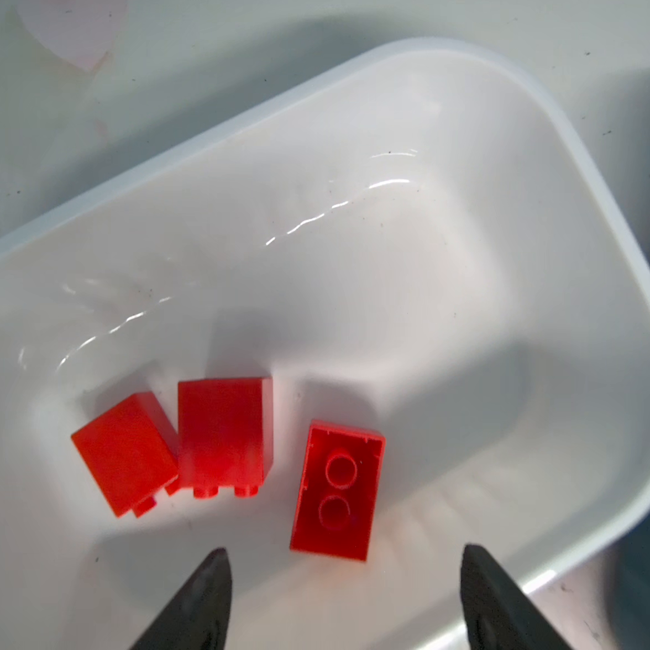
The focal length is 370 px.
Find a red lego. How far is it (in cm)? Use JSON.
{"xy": [342, 462], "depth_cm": 15.6}
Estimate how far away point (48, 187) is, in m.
0.176
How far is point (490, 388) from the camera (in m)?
0.179
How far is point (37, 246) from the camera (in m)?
0.116
